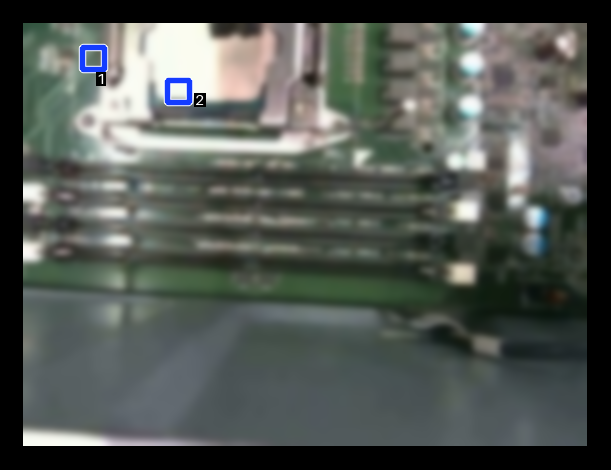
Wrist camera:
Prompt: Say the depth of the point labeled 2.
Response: Roughly 17.9 centimetres from the viewpoint.

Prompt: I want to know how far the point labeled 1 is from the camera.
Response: 18.7 centimetres from the camera.

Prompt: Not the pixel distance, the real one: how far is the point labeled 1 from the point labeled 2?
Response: Approximately 4.0 centimetres.

